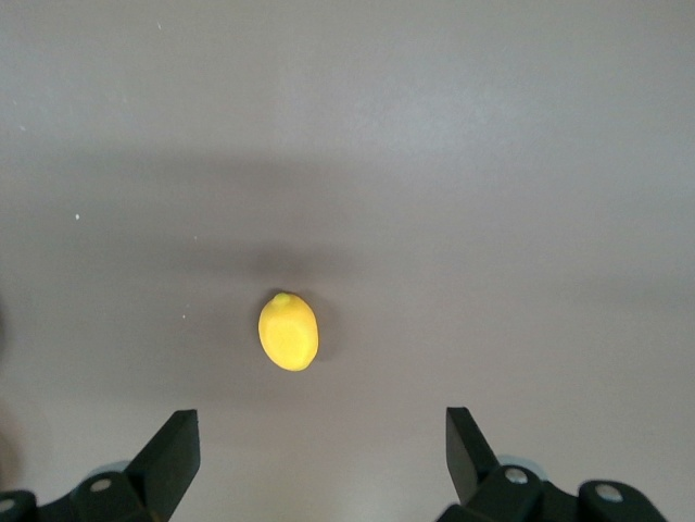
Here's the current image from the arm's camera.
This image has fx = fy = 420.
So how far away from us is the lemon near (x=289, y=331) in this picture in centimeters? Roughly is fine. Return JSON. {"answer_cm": 44}
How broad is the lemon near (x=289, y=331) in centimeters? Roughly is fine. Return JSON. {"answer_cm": 7}
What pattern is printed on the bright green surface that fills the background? The surface is plain grey, not green.
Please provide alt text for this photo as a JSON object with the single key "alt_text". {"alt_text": "A yellow lemon on a plain grey surface, with two black gripper fingers at the bottom of the frame."}
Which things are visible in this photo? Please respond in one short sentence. A yellow lemon and two black gripper fingers are visible on and above a grey surface.
